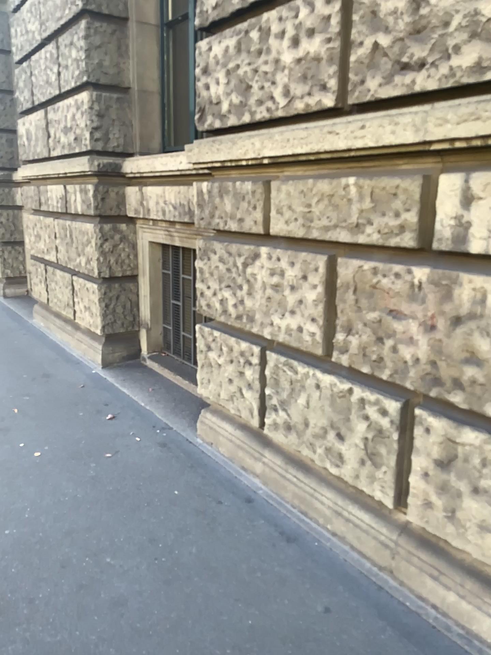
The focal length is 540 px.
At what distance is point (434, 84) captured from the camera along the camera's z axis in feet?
5.72

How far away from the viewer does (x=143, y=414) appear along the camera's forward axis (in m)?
3.74

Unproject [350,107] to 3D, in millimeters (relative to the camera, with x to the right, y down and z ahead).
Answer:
(400, -804, 2041)

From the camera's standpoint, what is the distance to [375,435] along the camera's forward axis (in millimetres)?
2150

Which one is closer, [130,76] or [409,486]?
[409,486]

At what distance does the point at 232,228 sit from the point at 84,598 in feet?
5.85

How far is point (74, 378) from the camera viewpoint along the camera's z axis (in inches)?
176

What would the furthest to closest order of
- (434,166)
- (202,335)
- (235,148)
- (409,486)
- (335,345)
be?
(202,335) → (235,148) → (335,345) → (409,486) → (434,166)

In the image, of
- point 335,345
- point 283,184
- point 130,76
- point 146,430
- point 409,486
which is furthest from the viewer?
point 130,76

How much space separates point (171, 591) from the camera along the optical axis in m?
2.09

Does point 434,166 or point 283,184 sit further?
point 283,184

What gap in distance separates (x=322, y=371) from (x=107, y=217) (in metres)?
2.82

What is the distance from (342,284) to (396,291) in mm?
278

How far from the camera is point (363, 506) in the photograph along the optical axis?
2258mm

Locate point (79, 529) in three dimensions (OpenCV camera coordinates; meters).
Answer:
(-0.76, 0.96, 2.47)

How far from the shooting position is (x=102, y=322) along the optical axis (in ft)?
15.4

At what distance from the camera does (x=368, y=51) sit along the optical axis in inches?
77.2

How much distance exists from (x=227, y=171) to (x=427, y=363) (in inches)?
59.7

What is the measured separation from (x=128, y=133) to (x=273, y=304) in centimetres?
260

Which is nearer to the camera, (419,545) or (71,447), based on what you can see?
(419,545)

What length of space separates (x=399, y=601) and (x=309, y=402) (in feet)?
2.81

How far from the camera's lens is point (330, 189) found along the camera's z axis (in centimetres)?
221

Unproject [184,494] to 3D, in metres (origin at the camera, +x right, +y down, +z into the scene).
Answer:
(-0.31, 0.89, 2.78)
